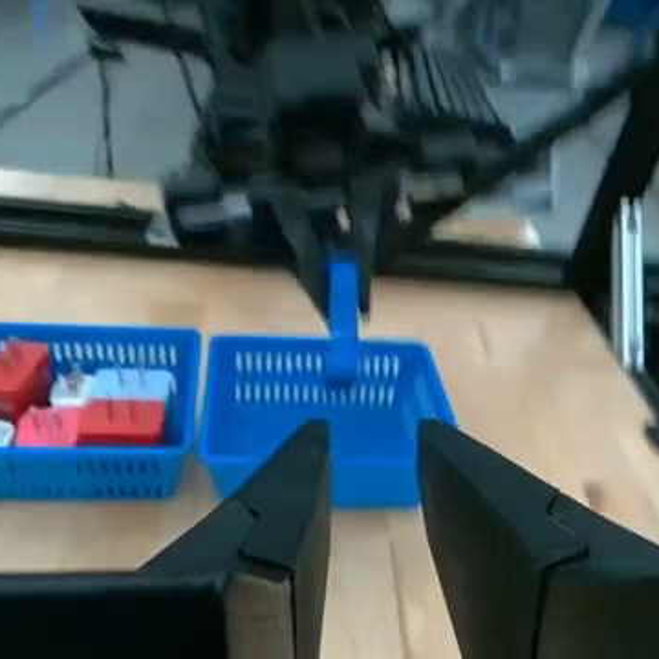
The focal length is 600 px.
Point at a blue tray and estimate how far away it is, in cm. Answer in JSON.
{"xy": [97, 473], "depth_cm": 33.2}
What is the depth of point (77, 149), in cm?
280.4
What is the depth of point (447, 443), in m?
0.09
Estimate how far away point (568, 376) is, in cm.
50.4
